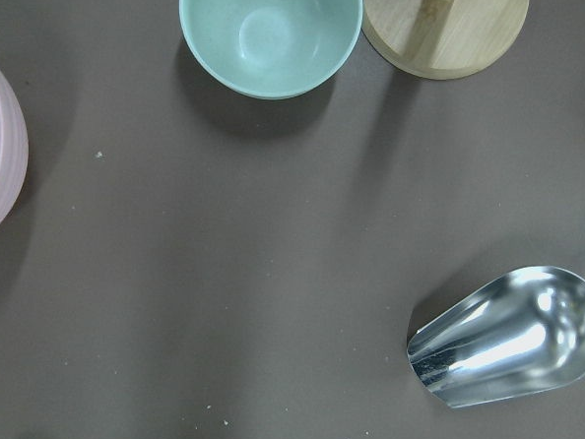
Pixel (x=303, y=50) is how far from the camera? No need to be exact. Tell me briefly. Depth: 372mm.
What depth would a depth sensor at the camera report for the wooden stand located at (x=446, y=31)? No need to be exact. Answer in a sentence. It's roughly 381mm from the lens.
What's the z-distance of pixel (x=547, y=423) from the camera? No need to be exact. Answer in a sentence. That's 385mm.
depth from camera for the green bowl located at (x=270, y=31)
No need to be exact. Answer in a sentence. Its depth is about 377mm.
Tell me the distance between the green bowl located at (x=270, y=31) and the wooden stand located at (x=446, y=31). No need to be exact. Answer in a sentence. They're about 148mm apart.
So how far is pixel (x=547, y=423) from the metal scoop located at (x=510, y=338)? No need to be exact. Tell me briefly. Estimated: 89mm.
What is the Euclidean distance between pixel (x=161, y=175) and pixel (x=539, y=140)? No need to be exact. Tell me briefly. Just about 323mm.
